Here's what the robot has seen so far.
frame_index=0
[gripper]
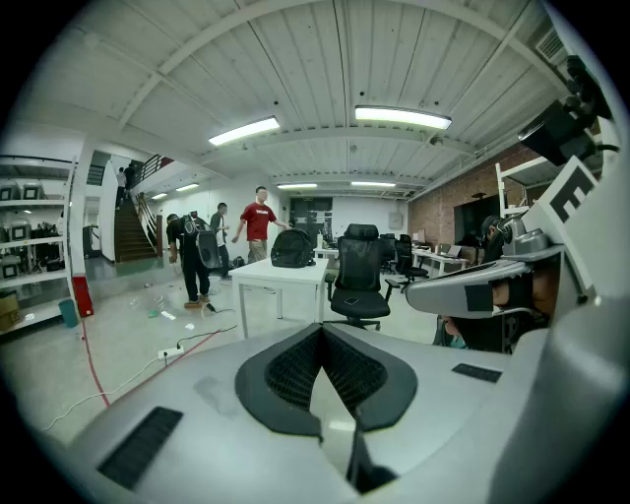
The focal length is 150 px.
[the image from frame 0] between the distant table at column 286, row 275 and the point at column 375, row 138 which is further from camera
the point at column 375, row 138
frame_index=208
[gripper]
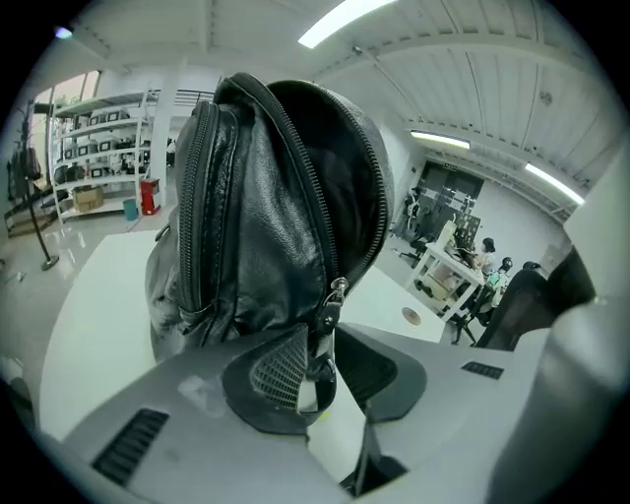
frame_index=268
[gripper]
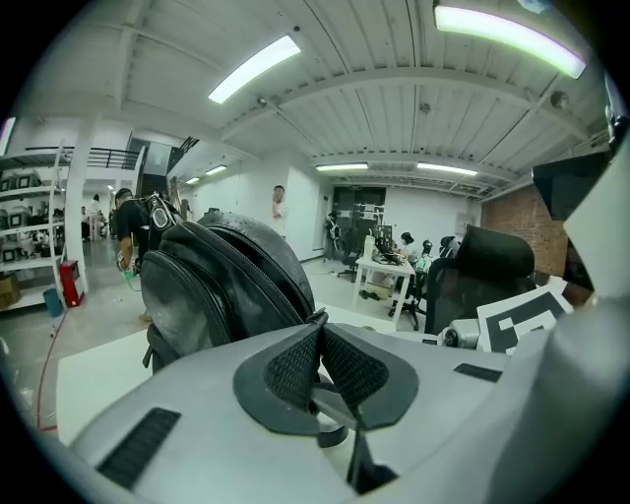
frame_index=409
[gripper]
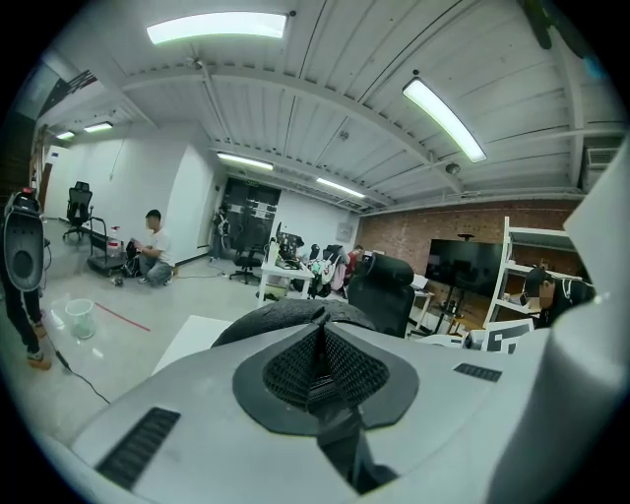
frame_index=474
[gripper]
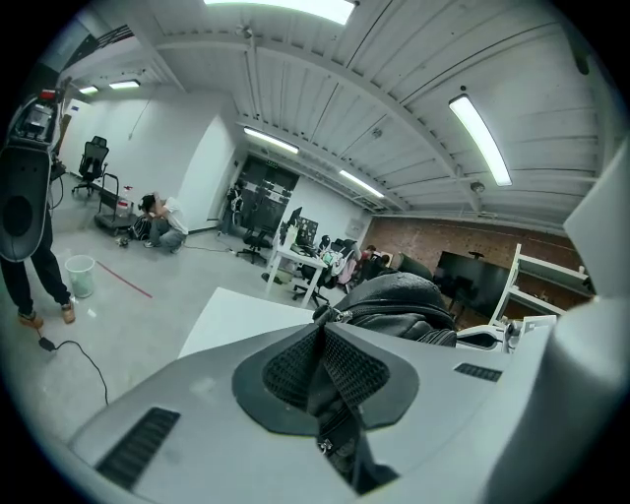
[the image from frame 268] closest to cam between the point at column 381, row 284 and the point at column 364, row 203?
the point at column 381, row 284
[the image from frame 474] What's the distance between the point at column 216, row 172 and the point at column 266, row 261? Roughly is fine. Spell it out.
two hundred thirty-nine centimetres
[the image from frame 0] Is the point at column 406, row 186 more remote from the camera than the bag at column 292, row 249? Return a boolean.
true
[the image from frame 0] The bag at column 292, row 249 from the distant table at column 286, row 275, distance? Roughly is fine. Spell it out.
twenty-eight centimetres
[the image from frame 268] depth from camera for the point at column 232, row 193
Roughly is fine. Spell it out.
four hundred one centimetres
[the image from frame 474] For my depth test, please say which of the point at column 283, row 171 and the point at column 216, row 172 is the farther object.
the point at column 283, row 171
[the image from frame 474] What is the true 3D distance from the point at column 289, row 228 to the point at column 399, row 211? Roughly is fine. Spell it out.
three hundred ninety-eight centimetres
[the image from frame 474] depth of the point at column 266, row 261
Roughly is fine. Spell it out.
three hundred nineteen centimetres
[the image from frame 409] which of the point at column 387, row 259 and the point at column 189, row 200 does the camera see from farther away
the point at column 189, row 200
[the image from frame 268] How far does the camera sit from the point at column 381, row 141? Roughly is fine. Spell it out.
two hundred thirty-seven centimetres
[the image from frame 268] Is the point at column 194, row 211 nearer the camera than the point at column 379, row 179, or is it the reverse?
the point at column 379, row 179
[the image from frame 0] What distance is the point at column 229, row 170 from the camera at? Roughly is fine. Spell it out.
three hundred seventy-three centimetres
